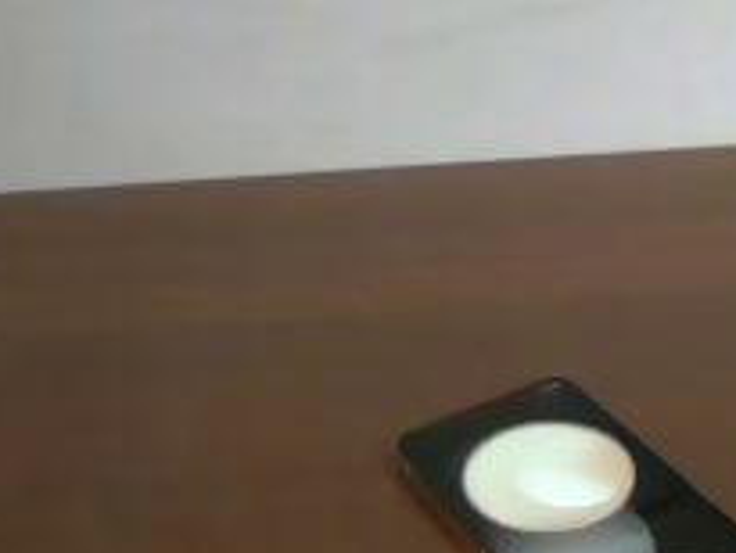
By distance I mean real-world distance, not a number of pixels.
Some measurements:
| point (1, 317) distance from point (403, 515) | 229 mm |
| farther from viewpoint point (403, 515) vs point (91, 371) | point (91, 371) |
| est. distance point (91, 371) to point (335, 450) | 118 mm |
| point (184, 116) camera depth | 627 mm |
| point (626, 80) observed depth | 603 mm |
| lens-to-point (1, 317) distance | 532 mm |
